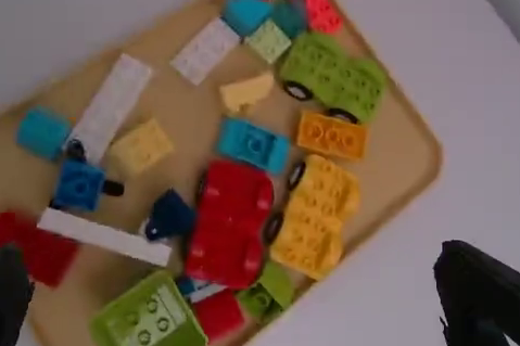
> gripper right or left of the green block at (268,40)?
left
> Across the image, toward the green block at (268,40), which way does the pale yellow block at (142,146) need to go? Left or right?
right
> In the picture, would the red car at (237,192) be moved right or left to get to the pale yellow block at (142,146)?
left
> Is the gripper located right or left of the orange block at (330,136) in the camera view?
left
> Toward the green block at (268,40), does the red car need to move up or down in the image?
up
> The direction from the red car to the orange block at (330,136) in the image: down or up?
up
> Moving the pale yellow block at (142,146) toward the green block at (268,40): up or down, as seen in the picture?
up
